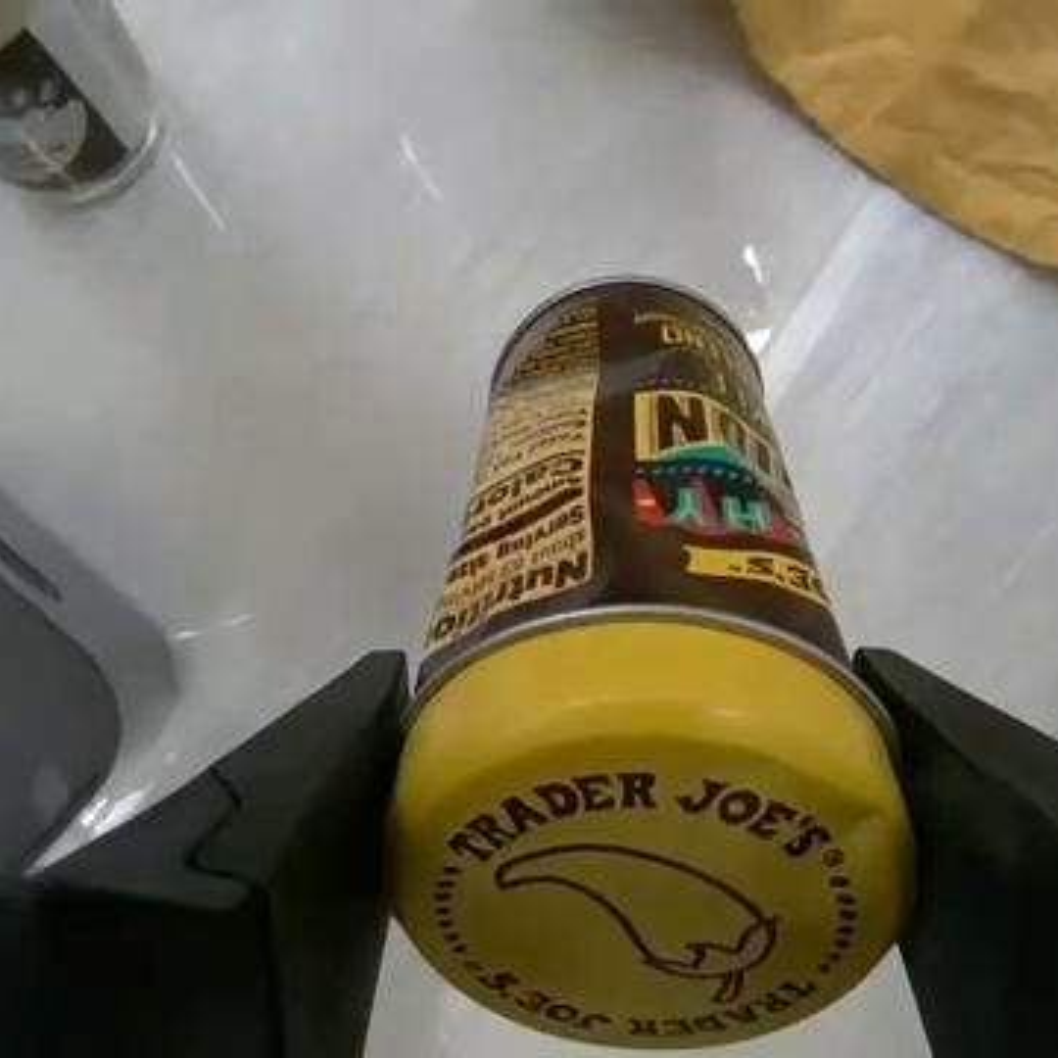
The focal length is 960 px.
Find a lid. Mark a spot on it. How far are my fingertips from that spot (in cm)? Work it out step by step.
Where the fingertips would meet: pixel (632, 704), depth: about 11.0 cm
Lid: pixel (650, 824), depth: about 7.7 cm
Ahead = object depth - fingertip depth = 7.7 - 11.0 = -3.3 cm
Right of the fingertips: about -0.1 cm
Down from the fingertips: about 0.4 cm
Distance = sqrt(ahead^2 + right^2 + down^2) = sqrt((-3.3)^2 + (-0.1)^2 + 0.4^2) = 3.3 cm
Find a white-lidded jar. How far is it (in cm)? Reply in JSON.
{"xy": [19, 72], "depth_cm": 22.0}
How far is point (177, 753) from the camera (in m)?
0.297
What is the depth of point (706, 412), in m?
0.117
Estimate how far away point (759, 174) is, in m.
0.315
